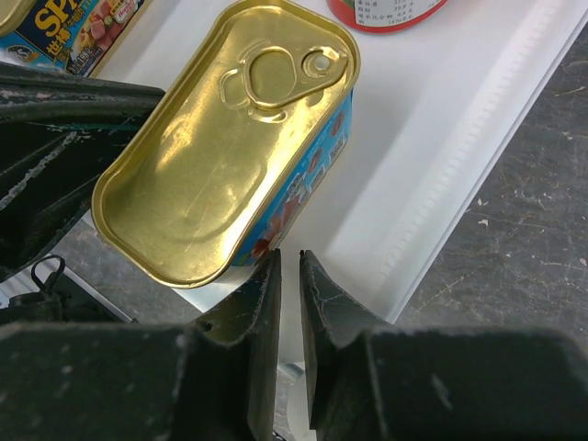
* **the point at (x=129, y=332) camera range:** 3.4 centimetres
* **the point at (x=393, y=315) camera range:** 14.2 centimetres
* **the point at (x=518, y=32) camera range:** 15.0 centimetres
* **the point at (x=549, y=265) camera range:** 40.7 centimetres
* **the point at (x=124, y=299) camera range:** 50.5 centimetres
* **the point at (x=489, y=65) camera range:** 15.0 centimetres
